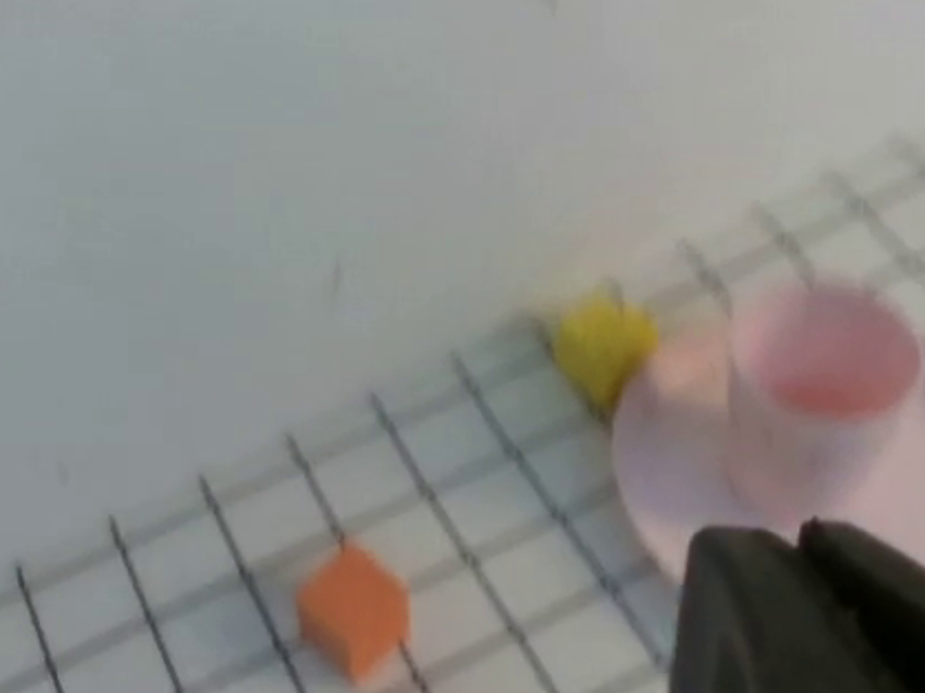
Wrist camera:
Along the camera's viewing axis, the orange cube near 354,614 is 58 cm out.
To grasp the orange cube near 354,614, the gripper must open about 5 cm.
